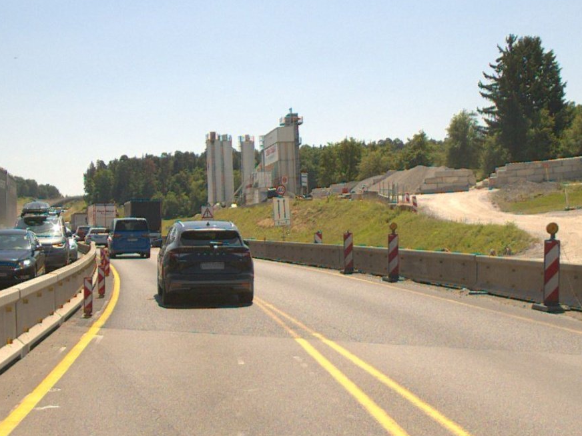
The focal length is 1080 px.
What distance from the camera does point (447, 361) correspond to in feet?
39.8

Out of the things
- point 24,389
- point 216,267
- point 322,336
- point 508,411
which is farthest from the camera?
point 216,267

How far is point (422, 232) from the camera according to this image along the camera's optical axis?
62253 mm

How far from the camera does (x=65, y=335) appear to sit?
1572cm

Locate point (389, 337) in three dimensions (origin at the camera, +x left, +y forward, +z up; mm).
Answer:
(-1367, 15005, -1576)

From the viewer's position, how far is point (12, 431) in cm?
836

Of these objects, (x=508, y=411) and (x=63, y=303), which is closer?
(x=508, y=411)

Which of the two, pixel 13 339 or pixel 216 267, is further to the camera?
pixel 216 267

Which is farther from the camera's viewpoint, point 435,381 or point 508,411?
point 435,381

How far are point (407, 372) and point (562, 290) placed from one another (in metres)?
8.86

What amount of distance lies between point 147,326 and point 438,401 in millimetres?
8146

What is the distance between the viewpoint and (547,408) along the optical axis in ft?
30.1

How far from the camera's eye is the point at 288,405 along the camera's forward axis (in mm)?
9337

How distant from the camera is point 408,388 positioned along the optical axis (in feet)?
33.8

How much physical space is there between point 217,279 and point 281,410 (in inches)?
437

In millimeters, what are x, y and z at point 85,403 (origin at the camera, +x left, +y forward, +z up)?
(1839, 9574, -1583)

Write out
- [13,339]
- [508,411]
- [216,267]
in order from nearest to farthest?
[508,411] < [13,339] < [216,267]

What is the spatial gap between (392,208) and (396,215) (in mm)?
3862

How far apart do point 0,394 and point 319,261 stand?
93.8ft

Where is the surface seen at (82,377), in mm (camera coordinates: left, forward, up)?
(2176, 11180, -1593)

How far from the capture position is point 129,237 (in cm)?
5026

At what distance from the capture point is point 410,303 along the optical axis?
68.1 ft

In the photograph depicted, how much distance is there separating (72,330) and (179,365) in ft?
15.7
